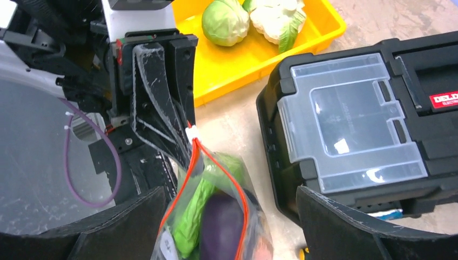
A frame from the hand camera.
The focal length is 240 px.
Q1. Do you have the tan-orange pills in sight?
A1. no

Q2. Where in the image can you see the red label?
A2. (x=444, y=100)

